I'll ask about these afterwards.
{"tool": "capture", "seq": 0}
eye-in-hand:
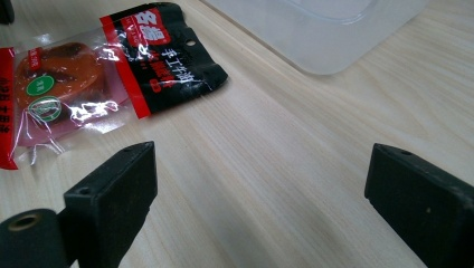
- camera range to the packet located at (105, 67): 174 mm
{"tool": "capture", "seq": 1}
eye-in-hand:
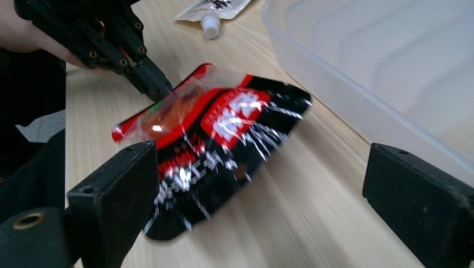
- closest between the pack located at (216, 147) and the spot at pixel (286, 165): The pack located at (216, 147)
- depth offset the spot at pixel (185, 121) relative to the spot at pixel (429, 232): 99 mm
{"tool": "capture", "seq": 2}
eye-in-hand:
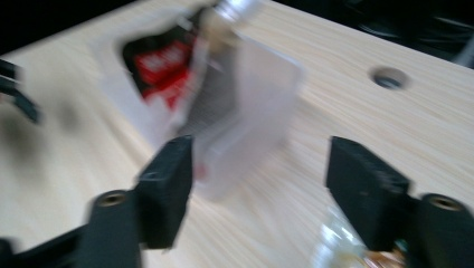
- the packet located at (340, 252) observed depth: 207 mm
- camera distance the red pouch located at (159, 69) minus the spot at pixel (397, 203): 147 mm
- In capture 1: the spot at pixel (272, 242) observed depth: 142 mm
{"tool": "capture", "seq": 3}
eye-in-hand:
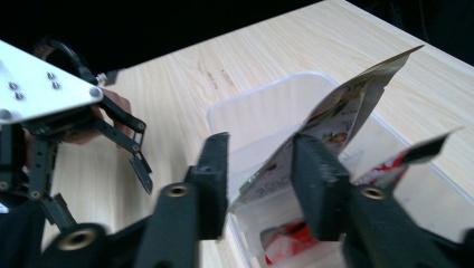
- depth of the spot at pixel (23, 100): 170 mm
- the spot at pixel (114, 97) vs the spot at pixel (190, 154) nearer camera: The spot at pixel (114, 97)
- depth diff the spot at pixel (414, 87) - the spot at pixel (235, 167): 91 mm
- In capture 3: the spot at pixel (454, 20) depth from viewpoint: 1016 mm
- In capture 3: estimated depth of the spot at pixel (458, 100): 310 mm
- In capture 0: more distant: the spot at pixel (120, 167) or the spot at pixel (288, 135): The spot at pixel (288, 135)
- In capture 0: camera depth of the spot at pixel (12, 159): 146 mm
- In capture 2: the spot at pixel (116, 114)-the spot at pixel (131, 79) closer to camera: The spot at pixel (131, 79)
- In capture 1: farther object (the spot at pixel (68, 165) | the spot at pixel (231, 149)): The spot at pixel (68, 165)
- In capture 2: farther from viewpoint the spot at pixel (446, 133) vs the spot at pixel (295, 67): The spot at pixel (446, 133)
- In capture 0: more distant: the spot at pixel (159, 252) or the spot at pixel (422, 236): The spot at pixel (159, 252)
